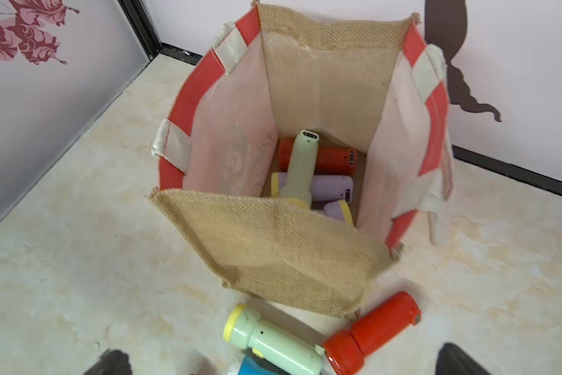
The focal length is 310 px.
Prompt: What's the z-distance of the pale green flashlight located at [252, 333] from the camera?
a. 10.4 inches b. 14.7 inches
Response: b. 14.7 inches

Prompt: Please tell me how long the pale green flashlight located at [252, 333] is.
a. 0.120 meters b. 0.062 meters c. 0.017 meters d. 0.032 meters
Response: a. 0.120 meters

